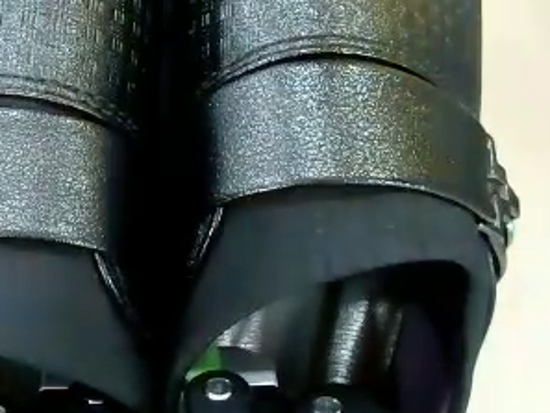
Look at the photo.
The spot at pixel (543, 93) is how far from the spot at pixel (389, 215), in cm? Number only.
25.7
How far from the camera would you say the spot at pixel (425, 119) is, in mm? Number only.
120
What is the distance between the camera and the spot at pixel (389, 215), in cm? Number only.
11.2
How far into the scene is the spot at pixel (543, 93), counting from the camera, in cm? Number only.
33.1
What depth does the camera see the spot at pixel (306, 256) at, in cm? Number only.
10.8
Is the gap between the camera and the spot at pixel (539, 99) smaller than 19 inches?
yes
